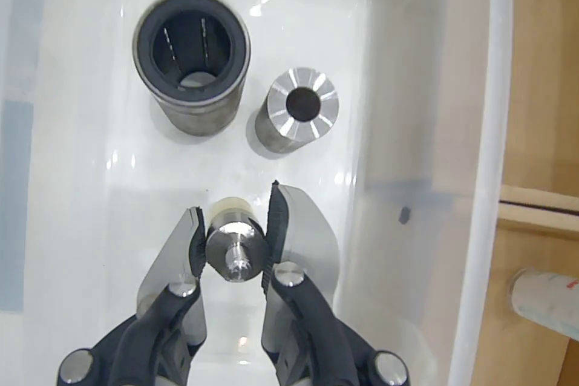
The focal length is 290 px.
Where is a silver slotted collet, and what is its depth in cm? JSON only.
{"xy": [296, 111], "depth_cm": 15.3}
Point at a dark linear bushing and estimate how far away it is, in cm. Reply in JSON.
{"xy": [191, 77], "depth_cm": 18.9}
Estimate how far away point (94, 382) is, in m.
0.068
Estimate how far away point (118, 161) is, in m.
0.192
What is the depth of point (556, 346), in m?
0.228
